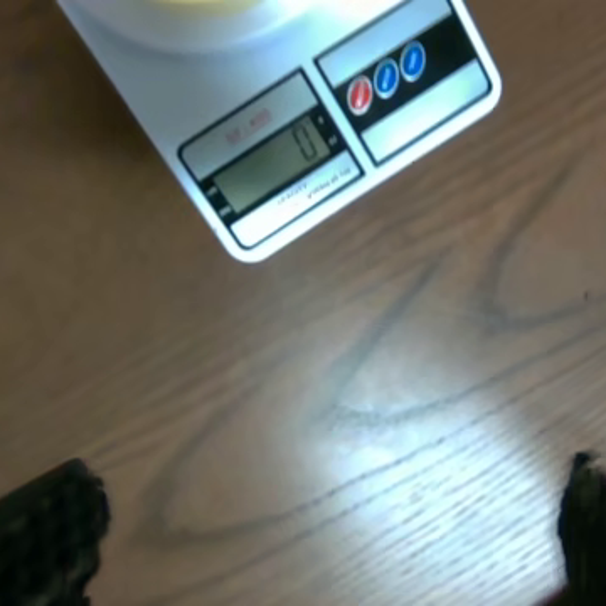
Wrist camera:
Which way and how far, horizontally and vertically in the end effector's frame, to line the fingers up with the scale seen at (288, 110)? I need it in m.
To center the scale seen at (288, 110) on the tool axis, the gripper moves 0.021 metres left and 0.042 metres up.
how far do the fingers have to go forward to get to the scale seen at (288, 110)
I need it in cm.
18.6 centimetres ahead.
